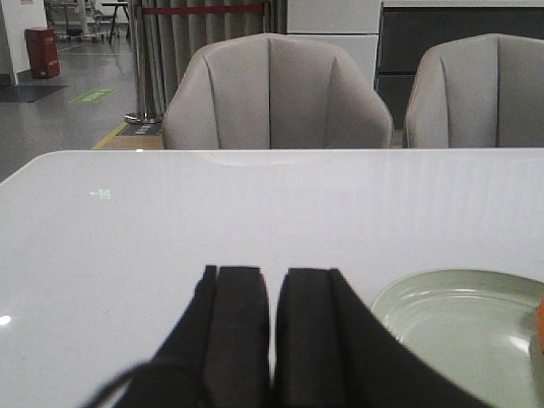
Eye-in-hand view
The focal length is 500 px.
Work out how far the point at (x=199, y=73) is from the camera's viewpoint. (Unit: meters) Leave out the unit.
1.049
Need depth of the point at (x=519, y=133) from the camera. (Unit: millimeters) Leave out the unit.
1132
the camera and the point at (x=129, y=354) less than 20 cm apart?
No.
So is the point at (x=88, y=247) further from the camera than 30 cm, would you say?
Yes.
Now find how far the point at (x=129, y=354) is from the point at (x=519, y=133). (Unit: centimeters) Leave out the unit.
103.7
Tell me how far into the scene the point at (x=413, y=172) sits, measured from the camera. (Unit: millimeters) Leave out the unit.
764
